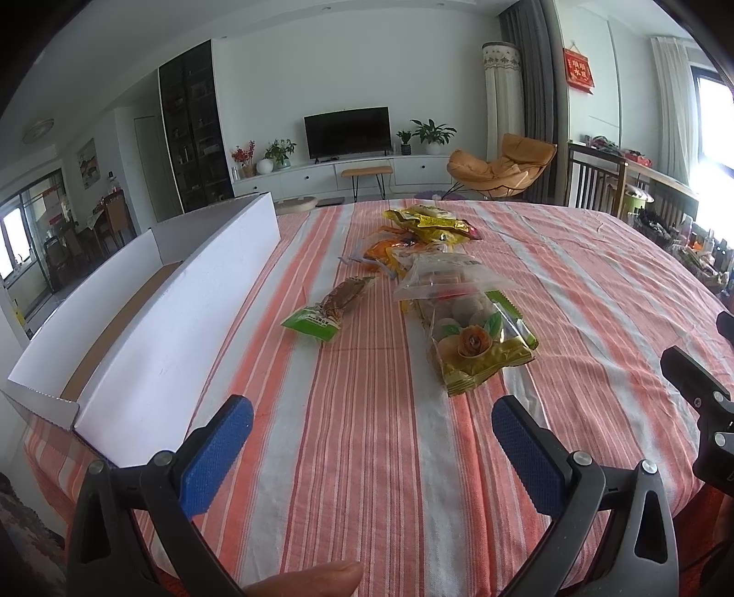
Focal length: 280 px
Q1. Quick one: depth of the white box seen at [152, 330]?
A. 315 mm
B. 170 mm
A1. B

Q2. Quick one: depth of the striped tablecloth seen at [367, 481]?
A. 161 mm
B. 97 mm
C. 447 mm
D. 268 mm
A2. A

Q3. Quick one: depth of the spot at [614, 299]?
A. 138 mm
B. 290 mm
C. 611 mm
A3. B

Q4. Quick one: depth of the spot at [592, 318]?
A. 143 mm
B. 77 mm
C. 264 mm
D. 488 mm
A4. C

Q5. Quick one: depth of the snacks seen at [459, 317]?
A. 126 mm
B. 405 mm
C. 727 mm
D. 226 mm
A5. D

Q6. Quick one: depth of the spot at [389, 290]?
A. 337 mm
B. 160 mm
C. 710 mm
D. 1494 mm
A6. A

